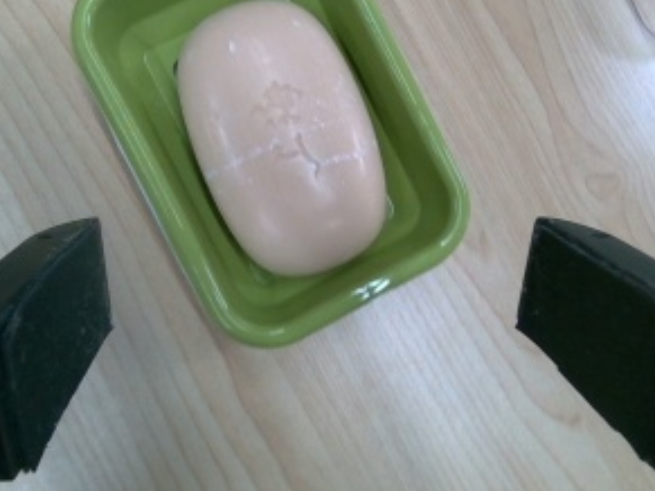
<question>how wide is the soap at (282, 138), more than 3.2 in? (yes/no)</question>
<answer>No.</answer>
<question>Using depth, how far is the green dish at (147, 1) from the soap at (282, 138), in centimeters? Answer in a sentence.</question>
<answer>The segment joining the green dish at (147, 1) and the soap at (282, 138) has a length of 7.3 cm.</answer>
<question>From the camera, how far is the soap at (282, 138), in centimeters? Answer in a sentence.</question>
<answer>In camera coordinates, the soap at (282, 138) has a depth of 14.9 cm.</answer>
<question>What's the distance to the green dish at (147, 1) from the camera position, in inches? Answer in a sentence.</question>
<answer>In this image, the depth of the green dish at (147, 1) is roughly 6.7 in.</answer>
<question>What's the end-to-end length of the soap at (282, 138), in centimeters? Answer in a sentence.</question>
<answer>From one end to the other, the soap at (282, 138) is roughly 8.8 cm.</answer>
